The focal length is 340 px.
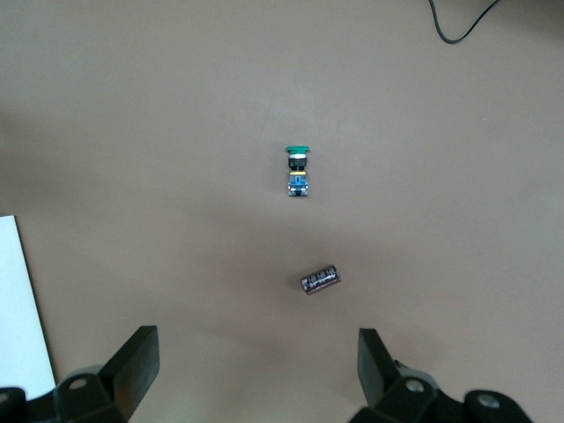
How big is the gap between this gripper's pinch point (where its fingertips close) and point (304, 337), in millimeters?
473

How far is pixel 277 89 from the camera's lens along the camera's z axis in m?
0.548

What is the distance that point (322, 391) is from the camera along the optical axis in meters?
0.618

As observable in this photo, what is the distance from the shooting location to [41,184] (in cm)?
58.9

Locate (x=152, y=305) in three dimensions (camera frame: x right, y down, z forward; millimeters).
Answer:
(-238, 166, 610)

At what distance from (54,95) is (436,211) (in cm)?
66.7

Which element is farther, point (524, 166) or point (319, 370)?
point (319, 370)

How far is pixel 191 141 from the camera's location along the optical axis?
56.6cm

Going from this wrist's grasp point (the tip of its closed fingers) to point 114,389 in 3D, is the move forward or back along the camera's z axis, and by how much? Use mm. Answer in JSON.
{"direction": "back", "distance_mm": 50}

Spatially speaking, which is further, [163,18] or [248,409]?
[248,409]

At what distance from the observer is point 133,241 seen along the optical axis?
23.44 inches

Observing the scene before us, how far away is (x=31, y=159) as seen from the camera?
1.913 ft

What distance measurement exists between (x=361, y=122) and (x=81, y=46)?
18.68 inches

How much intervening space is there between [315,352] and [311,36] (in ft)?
1.747

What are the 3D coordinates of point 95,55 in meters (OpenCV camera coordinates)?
(-0.309, -0.258, 0.554)

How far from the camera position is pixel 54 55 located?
1.827 ft

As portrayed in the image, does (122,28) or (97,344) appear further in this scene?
(97,344)

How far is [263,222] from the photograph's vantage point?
580 mm

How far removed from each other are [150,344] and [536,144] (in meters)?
0.632

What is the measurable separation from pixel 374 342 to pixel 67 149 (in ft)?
2.045

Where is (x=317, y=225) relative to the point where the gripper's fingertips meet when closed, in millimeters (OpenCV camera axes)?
(67, -39, 412)

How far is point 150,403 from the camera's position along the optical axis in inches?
25.11

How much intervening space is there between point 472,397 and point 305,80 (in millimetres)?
519

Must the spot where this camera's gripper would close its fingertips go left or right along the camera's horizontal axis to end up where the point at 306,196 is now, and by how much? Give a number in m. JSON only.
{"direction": "right", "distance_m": 0.047}

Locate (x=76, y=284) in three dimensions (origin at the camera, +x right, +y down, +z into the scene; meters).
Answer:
(-0.376, 0.129, 0.611)
